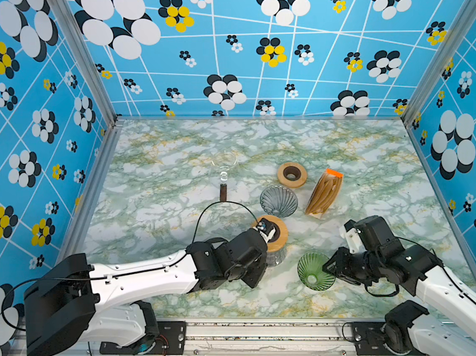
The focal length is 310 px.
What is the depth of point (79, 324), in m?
0.417
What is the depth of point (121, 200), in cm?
100.5
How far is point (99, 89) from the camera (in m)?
1.135
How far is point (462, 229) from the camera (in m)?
0.964
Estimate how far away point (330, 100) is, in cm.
121.8
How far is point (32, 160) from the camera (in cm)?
81.2
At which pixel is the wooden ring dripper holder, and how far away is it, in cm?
(274, 247), 79.4 cm
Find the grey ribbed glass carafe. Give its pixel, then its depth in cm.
(272, 258), 83.8 cm
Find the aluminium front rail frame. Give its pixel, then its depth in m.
(216, 352), 0.740 m
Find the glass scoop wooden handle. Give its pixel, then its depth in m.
(223, 188), 0.945 m
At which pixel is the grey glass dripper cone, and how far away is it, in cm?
(278, 201), 94.9 cm
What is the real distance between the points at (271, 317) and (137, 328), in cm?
34.4
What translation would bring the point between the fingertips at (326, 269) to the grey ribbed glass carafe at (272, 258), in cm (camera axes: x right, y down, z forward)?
-13.6, -1.8, 3.1
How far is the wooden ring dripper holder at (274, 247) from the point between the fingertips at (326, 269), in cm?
15.2
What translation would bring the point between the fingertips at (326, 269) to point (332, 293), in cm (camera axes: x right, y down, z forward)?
2.1, 7.0, 1.6
